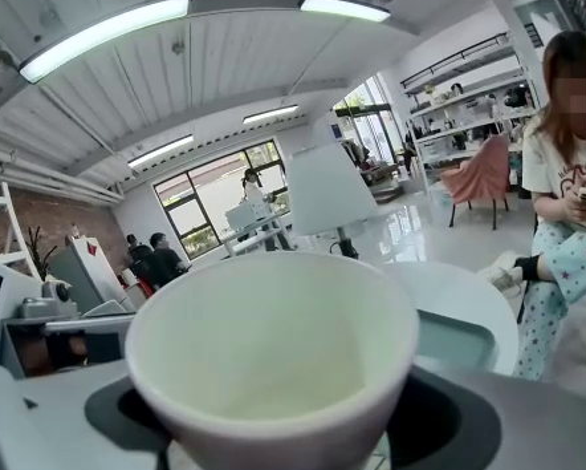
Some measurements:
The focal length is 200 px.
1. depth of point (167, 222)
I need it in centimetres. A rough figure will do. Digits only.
408
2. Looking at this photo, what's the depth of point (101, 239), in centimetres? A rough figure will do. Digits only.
272
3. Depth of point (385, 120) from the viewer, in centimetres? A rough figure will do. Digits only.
474
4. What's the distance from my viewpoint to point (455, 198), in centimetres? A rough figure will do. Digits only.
175
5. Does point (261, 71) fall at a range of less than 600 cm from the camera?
yes
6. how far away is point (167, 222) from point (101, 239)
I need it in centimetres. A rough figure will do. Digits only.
152
